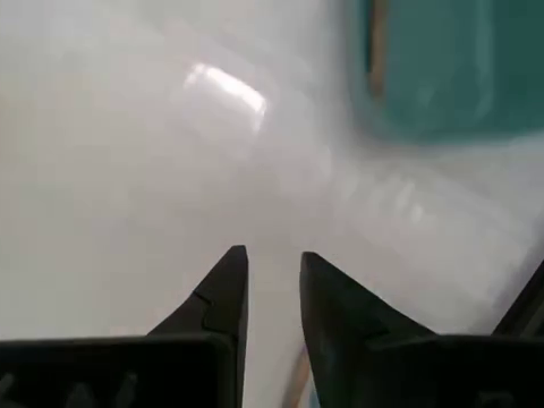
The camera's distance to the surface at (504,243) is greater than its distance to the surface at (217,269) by 14.9 cm.
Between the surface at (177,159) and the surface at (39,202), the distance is 9.9 cm.
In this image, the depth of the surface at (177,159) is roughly 23.5 cm.
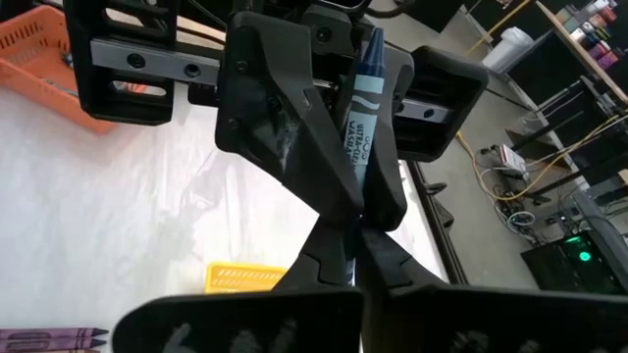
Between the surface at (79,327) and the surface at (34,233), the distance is 11.0 cm.
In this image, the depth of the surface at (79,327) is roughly 31.0 cm.
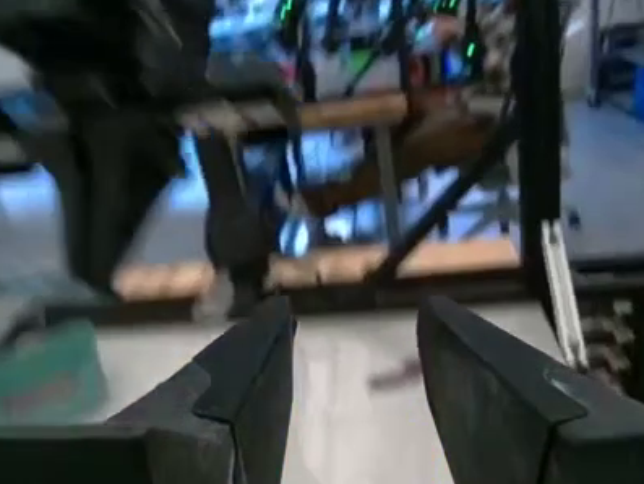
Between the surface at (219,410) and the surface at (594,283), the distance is 58.7 cm.
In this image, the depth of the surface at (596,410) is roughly 6.2 cm.
